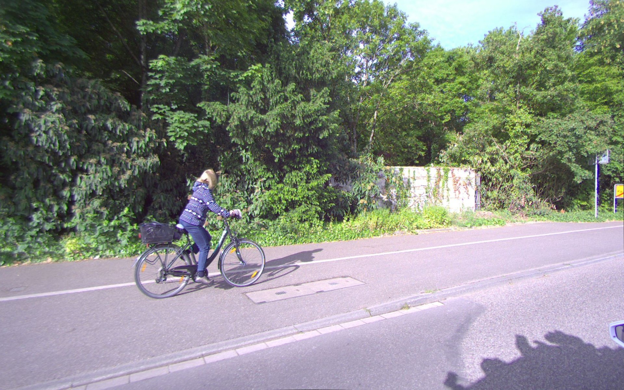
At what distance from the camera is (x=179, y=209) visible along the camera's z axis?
4.20m

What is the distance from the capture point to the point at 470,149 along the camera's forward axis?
2259 centimetres

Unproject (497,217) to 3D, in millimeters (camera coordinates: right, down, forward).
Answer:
(7305, 792, 12742)

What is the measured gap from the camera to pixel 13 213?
666 cm

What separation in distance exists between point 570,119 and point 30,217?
1883 centimetres

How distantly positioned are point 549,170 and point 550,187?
147 centimetres

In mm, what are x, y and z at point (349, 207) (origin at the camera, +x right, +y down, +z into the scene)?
(1335, 376, 12044)

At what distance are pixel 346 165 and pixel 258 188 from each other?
11.1 feet

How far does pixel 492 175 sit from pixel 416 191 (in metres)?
7.02

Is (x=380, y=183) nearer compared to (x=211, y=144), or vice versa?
(x=211, y=144)

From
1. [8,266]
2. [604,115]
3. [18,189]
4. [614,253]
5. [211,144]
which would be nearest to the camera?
[8,266]

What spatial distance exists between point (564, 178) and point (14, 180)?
2439 cm

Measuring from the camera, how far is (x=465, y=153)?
20518 mm

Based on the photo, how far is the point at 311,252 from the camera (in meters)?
7.12

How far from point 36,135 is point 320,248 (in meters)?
6.05

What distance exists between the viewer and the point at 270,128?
7537 mm

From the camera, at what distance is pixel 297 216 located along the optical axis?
352 inches

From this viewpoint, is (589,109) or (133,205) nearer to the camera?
(133,205)

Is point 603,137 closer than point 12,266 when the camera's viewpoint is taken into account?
No

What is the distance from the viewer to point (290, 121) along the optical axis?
25.8ft

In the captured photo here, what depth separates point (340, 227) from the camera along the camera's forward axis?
941 centimetres

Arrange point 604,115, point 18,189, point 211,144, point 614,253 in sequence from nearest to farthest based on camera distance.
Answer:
point 18,189 → point 614,253 → point 211,144 → point 604,115

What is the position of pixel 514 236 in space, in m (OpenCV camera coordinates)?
(5.88, 1.11, 9.40)
